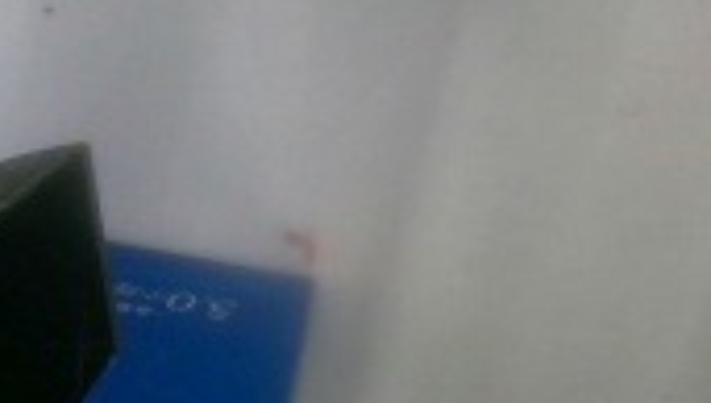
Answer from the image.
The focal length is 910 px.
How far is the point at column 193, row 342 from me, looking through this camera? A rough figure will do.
Roughly 23 cm
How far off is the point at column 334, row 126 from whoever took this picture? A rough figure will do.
Roughly 25 cm
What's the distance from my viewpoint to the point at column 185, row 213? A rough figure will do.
Roughly 26 cm
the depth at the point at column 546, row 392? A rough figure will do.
Roughly 28 cm
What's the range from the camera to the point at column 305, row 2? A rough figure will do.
Roughly 24 cm
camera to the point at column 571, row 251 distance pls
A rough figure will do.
Roughly 26 cm
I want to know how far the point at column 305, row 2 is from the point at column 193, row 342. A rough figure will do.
Roughly 9 cm
